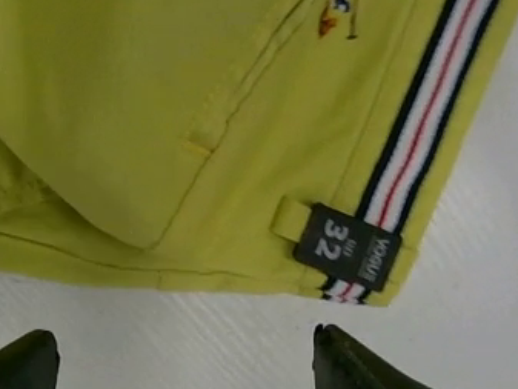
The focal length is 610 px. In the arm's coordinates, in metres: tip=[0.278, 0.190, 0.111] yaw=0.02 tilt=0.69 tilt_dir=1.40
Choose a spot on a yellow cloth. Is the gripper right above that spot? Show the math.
Yellow cloth: at (54, 85)
Going straight down, the gripper lands at: (161, 277)
Error right in the picture ≈ -0.030 m
Error up in the picture ≈ 0.063 m
Picture right, in the arm's axes = (cos(yaw), sin(yaw)) = (cos(0.02), sin(0.02)) = (1.000, 0.020)
Picture up, in the arm's axes = (-sin(yaw), cos(yaw)) = (-0.020, 1.000)
Move = error right × picture right + error up × picture up = -0.030 × (1.000, 0.020) + 0.063 × (-0.020, 1.000) = (-0.031, 0.062) m
New position = tip + move = (0.278, 0.190) + (-0.031, 0.062) = (0.247, 0.252) m
Length of the move = √((-0.031)² + 0.062²) = 0.069 m
Lined up (within 0.02 m)? 0.069 ≥ 0.02, so no
